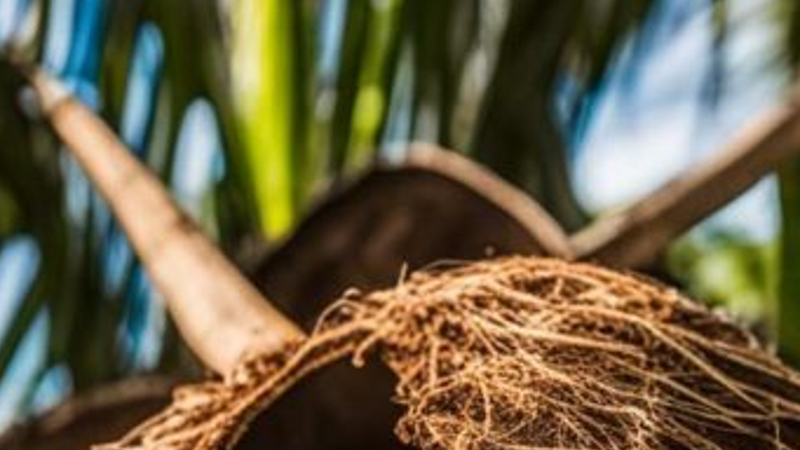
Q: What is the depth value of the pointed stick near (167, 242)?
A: Around 17.3in.
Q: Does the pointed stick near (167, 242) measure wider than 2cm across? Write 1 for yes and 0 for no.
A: 0
